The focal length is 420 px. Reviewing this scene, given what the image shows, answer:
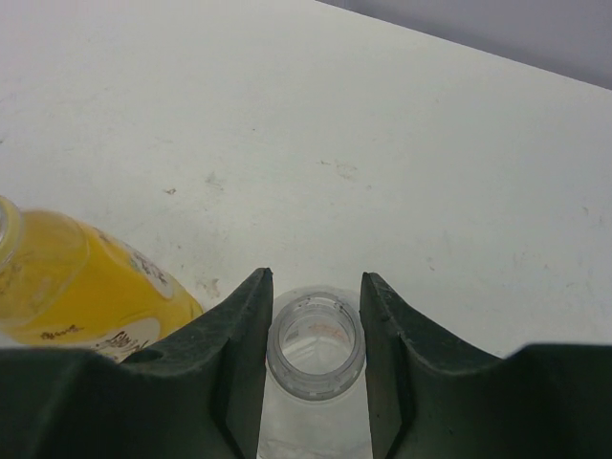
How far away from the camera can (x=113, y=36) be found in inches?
17.28

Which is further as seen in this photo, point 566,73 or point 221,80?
point 566,73

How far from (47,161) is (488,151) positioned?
41.5 cm

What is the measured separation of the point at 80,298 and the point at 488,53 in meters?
0.486

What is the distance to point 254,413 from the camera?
11.1 cm

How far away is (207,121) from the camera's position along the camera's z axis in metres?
0.404

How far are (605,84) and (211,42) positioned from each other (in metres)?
0.445

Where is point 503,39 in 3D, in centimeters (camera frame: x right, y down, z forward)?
(22.1, -21.2, 45.0)

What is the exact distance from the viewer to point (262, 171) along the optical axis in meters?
0.385

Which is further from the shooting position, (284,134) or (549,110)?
(549,110)

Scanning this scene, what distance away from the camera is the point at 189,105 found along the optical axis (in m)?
0.410

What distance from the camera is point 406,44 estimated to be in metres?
0.459

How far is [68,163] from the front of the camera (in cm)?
37.8

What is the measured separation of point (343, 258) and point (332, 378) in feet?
0.759

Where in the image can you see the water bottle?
(316, 347)

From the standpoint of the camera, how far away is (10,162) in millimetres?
375

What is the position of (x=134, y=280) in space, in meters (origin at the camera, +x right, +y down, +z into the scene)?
(-0.080, 0.024, 0.196)

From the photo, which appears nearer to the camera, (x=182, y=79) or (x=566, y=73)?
(x=182, y=79)
